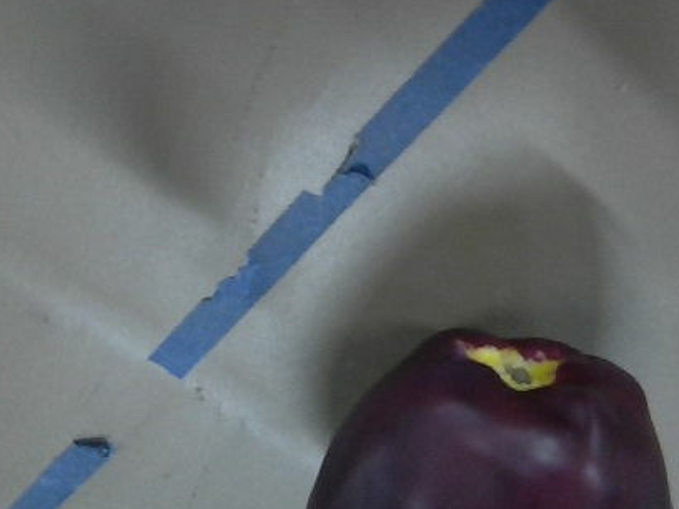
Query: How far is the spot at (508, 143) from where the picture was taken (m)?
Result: Approx. 0.161 m.
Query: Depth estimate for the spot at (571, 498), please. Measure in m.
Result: Approx. 0.137 m.
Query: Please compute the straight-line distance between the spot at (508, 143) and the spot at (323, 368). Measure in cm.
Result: Approx. 7.1 cm.
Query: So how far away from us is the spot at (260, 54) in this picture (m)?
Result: Approx. 0.152 m.
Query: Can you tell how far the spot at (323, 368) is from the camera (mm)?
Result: Approx. 190 mm.
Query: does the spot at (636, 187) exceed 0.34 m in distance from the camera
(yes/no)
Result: No.
